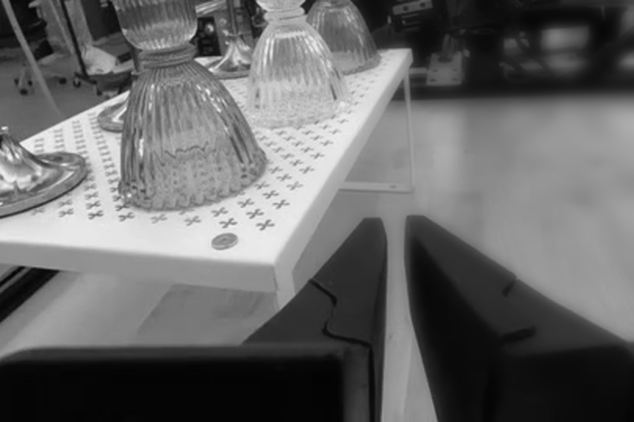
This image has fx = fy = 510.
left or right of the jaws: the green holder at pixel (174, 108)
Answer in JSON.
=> {"result": "left"}
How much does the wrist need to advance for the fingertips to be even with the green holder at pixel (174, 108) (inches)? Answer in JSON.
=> {"result_in": 4.4}
